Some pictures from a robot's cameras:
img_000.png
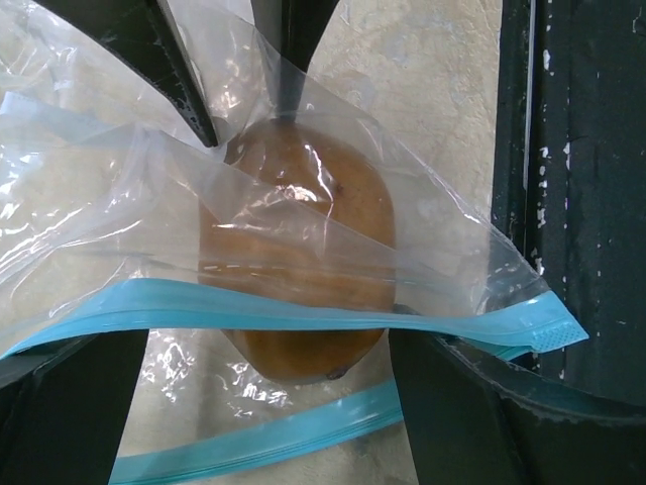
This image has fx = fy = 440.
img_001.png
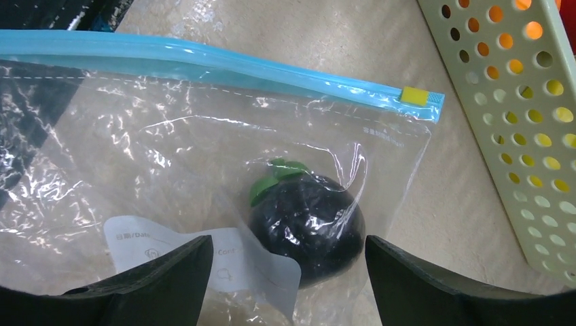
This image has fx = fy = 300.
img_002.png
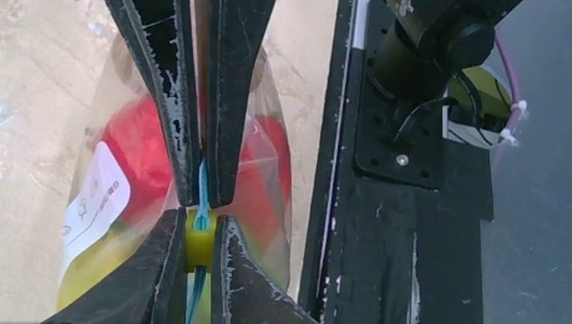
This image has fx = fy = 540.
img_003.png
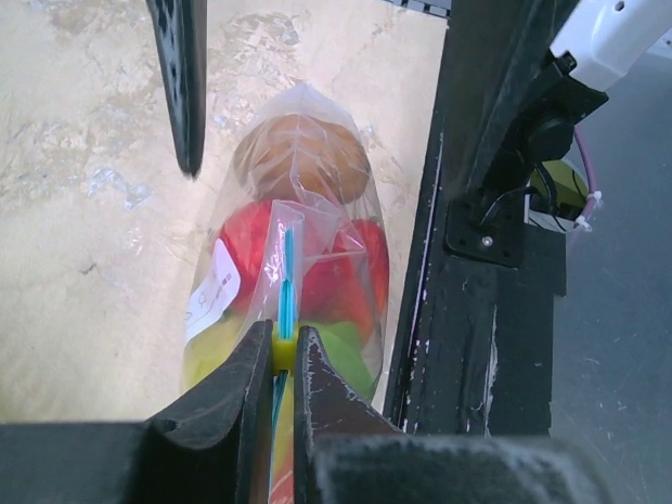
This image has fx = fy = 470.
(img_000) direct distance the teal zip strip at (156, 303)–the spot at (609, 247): 15.7 centimetres
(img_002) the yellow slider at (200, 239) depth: 12.1 centimetres
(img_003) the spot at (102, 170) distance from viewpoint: 41.0 centimetres
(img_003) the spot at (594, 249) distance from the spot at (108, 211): 44.0 centimetres
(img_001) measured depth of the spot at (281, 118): 19.1 centimetres
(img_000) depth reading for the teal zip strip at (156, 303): 9.6 centimetres
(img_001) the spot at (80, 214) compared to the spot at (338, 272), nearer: The spot at (338, 272)
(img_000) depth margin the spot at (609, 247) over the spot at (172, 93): 4.5 centimetres
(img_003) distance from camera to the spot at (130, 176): 41.2 centimetres
